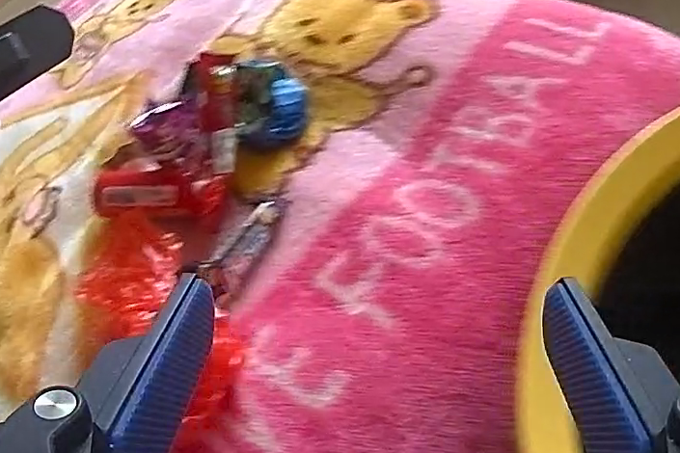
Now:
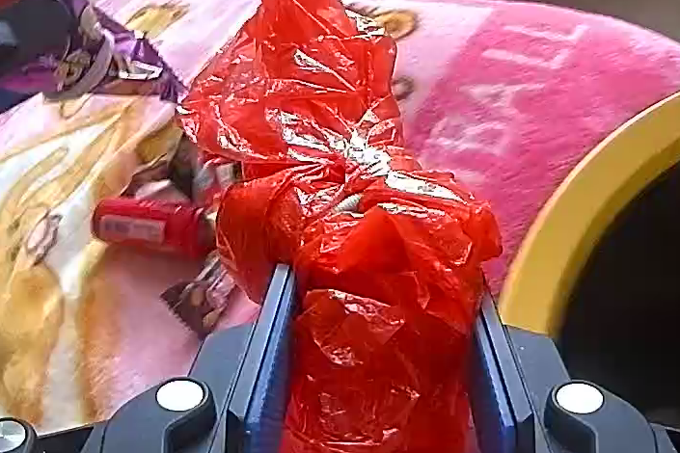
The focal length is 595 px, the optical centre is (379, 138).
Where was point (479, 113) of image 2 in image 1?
[501, 104]
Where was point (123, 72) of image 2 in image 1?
moved
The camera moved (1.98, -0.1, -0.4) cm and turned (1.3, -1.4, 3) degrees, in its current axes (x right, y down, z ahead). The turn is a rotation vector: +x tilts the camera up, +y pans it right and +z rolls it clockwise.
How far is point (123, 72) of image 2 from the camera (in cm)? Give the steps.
In image 1: it moved, so can't triangulate
Depth by eye ~ 18.2 cm
